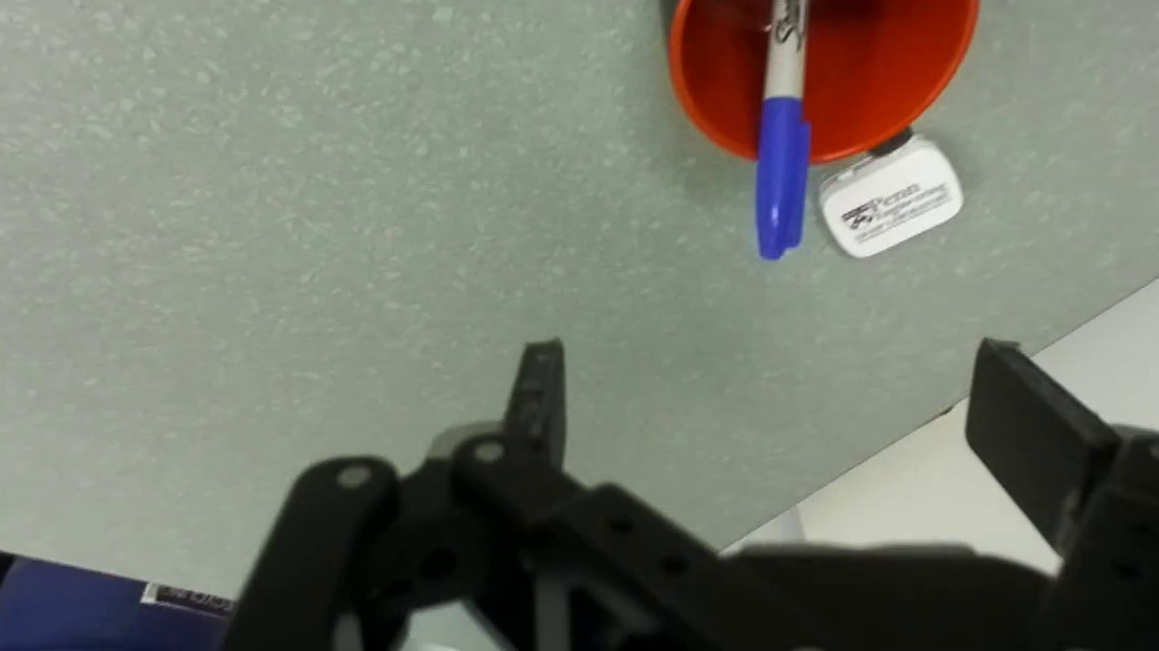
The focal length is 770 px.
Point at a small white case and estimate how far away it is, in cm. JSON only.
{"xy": [892, 198], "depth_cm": 35.7}
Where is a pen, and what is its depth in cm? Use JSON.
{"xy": [784, 95], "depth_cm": 24.1}
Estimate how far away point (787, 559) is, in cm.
9.6
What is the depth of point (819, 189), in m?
0.369
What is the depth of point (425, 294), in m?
0.402
